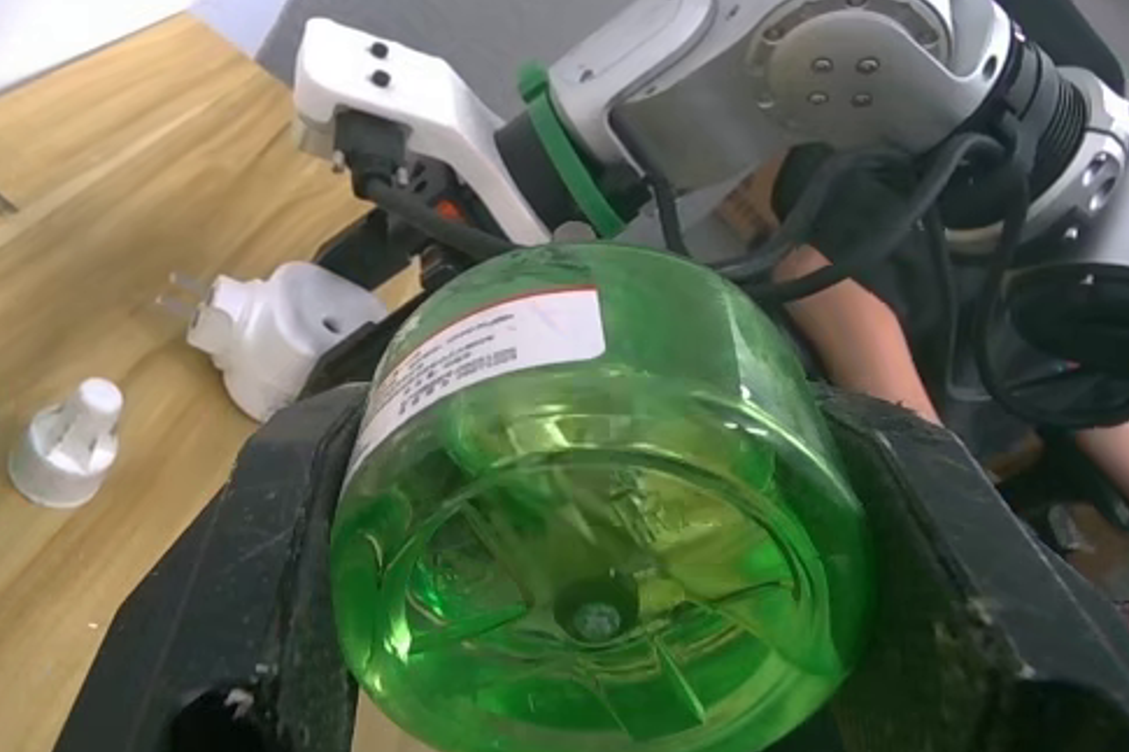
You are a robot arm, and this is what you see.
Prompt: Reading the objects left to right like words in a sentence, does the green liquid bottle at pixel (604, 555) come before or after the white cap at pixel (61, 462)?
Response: after

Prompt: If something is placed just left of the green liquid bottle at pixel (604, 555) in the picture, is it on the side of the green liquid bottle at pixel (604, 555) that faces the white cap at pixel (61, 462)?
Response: yes

